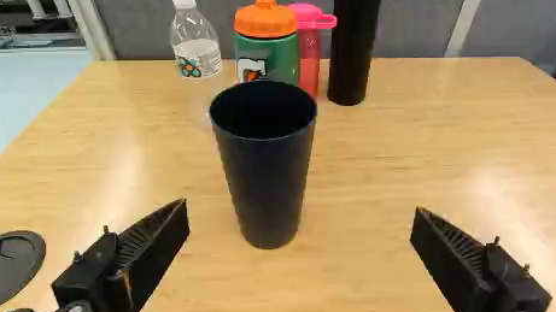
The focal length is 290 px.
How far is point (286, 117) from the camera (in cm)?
28.8
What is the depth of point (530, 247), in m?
0.331
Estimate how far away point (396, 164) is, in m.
0.433
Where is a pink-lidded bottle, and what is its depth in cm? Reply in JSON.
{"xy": [310, 19], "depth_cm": 44.1}
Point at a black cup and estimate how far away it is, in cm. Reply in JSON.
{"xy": [262, 119], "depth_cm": 29.4}
